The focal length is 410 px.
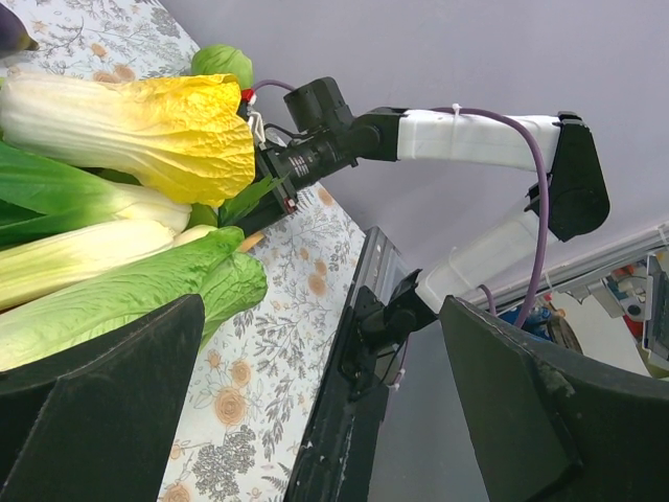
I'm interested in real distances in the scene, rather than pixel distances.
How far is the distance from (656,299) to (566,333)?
6.140 feet

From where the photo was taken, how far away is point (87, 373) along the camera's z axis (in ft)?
0.257

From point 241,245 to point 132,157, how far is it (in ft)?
0.706

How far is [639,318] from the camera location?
859 mm

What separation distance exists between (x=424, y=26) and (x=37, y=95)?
1.870 ft

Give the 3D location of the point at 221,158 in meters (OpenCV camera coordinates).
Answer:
(-0.094, -0.086, 0.364)

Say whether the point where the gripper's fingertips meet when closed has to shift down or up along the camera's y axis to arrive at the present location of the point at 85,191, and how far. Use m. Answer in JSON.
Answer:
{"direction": "up", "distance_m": 0.069}

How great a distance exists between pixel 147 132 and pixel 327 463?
435 mm

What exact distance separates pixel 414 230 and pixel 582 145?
0.482 m

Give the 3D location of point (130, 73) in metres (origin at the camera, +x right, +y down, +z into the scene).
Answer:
(-0.271, -0.250, 0.561)

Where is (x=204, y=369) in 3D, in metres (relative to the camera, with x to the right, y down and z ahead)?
(-0.134, 0.126, 0.448)

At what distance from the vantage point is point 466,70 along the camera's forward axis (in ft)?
2.226

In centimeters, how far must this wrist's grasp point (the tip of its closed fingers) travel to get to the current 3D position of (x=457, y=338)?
4.8

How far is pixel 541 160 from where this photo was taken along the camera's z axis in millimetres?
436

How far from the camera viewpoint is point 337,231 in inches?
30.78

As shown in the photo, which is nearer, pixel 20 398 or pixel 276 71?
pixel 20 398

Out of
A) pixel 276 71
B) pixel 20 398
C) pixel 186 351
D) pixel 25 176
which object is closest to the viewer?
pixel 20 398

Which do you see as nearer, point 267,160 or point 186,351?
point 186,351

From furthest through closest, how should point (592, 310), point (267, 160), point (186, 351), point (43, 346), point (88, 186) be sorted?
point (592, 310), point (267, 160), point (88, 186), point (43, 346), point (186, 351)

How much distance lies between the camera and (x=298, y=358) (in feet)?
1.838

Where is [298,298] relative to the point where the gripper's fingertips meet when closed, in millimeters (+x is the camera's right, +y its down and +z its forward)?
(-40, 47, 465)

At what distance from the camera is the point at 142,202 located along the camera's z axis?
14.97 inches

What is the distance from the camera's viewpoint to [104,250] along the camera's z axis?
0.312 m

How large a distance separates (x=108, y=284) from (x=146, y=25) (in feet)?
1.770

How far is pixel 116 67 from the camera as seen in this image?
547mm

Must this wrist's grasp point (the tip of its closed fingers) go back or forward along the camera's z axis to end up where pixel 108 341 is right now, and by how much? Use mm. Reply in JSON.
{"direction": "back", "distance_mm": 53}
